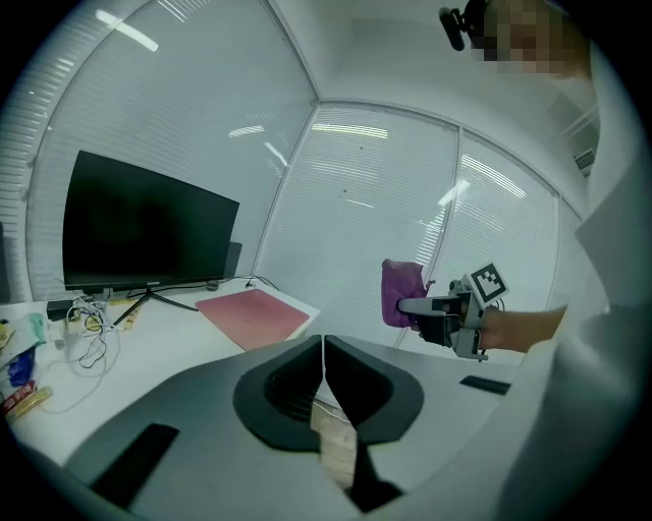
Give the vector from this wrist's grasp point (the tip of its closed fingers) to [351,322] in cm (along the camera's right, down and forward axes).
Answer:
(17.8, 34.6, 84.9)

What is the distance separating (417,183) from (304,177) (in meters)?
0.788

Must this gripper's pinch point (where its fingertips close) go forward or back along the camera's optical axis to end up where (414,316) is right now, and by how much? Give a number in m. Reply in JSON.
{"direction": "forward", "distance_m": 0.131}

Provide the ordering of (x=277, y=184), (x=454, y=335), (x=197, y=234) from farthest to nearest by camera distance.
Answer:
1. (x=277, y=184)
2. (x=197, y=234)
3. (x=454, y=335)

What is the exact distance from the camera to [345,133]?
963 mm

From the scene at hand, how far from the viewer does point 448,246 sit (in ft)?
2.586

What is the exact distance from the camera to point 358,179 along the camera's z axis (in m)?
0.944

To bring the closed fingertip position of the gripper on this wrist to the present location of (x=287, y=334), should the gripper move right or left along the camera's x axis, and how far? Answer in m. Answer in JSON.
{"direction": "left", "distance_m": 0.160}

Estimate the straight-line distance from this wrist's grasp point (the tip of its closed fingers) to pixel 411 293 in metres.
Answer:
0.211

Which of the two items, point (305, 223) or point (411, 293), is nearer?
point (411, 293)

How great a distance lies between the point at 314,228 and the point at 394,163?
70.8cm

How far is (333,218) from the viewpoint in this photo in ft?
3.262

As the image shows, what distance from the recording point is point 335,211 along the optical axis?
0.989 m

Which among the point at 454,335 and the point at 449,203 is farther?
the point at 449,203

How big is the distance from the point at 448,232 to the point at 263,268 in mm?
1317

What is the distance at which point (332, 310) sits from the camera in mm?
997

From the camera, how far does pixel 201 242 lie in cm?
50.6

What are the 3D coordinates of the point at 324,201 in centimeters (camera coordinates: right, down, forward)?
(0.6, -40.7, 101.2)

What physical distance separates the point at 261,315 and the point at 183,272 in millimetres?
380

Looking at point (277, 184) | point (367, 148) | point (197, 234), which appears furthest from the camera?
point (277, 184)

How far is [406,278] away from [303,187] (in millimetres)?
1029

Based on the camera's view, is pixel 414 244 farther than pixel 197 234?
Yes

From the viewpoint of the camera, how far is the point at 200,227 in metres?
0.484

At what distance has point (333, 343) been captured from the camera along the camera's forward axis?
0.299 feet

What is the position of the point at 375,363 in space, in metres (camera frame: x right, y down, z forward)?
(0.025, 0.050, 0.065)

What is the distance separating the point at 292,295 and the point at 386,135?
1.351 meters

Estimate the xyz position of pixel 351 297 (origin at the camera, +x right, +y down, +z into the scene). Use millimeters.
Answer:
(182, 234, 960)
